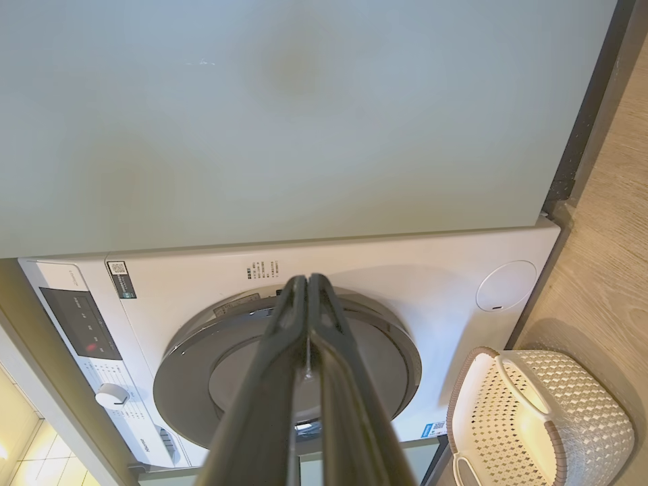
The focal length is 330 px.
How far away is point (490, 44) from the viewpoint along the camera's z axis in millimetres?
368

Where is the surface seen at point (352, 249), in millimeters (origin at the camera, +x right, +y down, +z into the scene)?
(39, 10, 474)

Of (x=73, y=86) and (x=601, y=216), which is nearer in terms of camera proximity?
(x=73, y=86)

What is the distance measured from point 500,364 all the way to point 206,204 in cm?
47.9

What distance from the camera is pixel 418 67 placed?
36.7cm

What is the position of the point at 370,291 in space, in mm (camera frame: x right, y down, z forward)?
(72, 78, 525)

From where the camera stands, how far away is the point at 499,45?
0.371 m

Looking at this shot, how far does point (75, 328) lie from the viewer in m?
0.460

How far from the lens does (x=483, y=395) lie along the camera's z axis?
0.651 m

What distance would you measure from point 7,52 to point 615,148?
0.738 meters

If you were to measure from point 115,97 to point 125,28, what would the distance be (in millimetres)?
66

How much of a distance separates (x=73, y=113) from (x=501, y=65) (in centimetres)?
47.5

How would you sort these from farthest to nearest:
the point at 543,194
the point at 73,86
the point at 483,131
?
the point at 543,194 > the point at 483,131 > the point at 73,86

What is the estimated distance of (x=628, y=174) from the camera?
17.81 inches

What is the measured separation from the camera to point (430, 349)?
24.84 inches

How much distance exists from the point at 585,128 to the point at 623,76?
0.257ft

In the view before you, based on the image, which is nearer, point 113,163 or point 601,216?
point 113,163

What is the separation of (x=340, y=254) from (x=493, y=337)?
390mm

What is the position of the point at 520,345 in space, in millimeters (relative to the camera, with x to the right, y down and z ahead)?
(393, 206, 668)

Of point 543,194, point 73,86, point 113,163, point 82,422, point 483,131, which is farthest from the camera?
point 82,422

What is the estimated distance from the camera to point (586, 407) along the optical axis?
450 millimetres

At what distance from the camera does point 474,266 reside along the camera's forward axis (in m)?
0.537

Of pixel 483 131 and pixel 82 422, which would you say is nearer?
pixel 483 131
